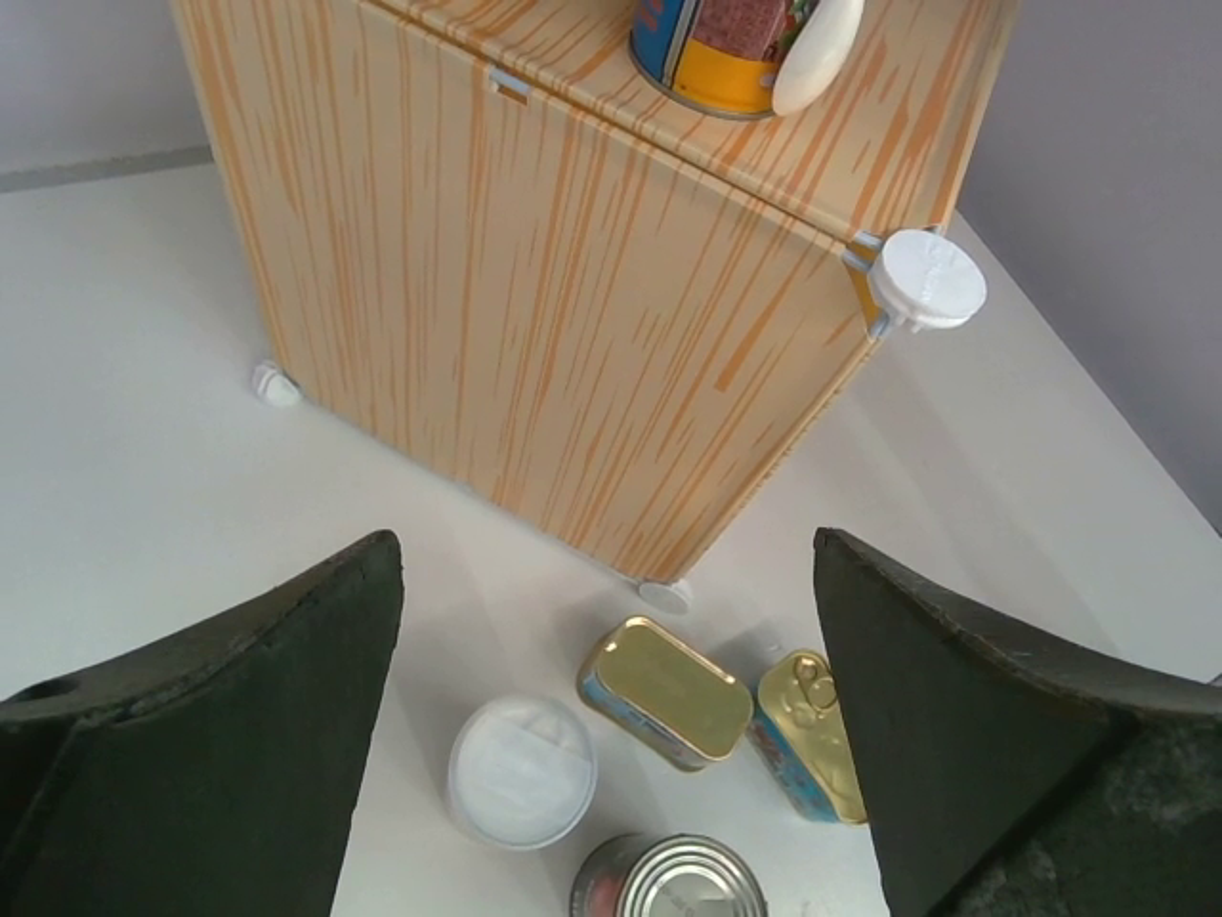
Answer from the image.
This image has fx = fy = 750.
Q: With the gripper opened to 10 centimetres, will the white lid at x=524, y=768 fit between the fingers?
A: yes
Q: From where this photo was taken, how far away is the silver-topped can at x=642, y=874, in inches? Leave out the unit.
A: 13.1
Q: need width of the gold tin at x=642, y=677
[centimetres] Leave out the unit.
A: 6.2
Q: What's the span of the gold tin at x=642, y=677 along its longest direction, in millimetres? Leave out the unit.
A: 99
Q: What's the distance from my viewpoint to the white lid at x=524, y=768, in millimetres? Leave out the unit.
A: 329
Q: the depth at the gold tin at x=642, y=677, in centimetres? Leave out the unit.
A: 43.3
